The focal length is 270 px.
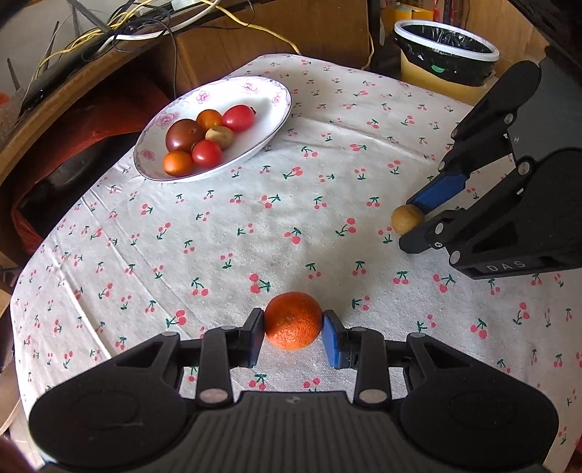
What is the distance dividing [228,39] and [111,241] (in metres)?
0.34

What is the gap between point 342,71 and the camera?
31.3cm

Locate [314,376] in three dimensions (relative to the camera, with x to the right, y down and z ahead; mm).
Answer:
(14, 76, 152)

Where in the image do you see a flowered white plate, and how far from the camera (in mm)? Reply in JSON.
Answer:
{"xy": [271, 103], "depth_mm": 271}

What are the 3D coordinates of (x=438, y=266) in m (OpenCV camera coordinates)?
(0.104, 0.011, 0.173)

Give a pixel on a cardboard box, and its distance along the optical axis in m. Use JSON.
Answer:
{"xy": [291, 28], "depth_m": 0.356}

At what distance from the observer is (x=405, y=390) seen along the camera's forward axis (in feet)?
0.45

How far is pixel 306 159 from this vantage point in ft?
0.80

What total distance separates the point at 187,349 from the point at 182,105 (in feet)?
1.04

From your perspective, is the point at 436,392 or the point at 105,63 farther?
the point at 105,63

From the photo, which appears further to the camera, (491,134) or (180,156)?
(180,156)

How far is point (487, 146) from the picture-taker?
118 millimetres

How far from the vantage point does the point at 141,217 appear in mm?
239

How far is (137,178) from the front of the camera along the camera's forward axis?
0.882ft

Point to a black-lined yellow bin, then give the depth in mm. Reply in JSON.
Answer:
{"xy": [445, 47], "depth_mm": 349}

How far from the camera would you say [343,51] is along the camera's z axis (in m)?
0.46

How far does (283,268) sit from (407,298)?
0.09m

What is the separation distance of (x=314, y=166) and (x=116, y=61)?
0.29 meters

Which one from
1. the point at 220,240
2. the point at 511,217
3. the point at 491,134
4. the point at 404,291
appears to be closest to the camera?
the point at 511,217

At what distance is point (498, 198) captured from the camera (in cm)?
9.3
